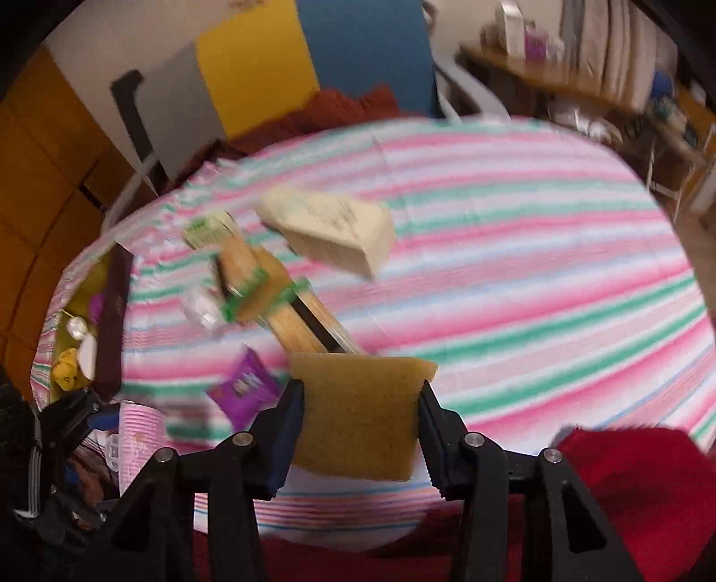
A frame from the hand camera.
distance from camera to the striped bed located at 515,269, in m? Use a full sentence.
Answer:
Measured from the camera, the striped bed located at 515,269 is 0.228 m away.
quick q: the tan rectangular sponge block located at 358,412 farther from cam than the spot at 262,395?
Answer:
No
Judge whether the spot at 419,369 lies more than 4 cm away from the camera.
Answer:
Yes
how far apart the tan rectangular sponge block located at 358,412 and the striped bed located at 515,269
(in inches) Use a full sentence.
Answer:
Between the tan rectangular sponge block located at 358,412 and the striped bed located at 515,269, the distance is 8.3 in.
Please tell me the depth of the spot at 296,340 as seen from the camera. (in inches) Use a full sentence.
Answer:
From where the picture was taken, the spot at 296,340 is about 8.7 in away.
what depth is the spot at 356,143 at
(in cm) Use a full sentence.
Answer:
The distance between the lens and the spot at 356,143 is 35.5 cm.
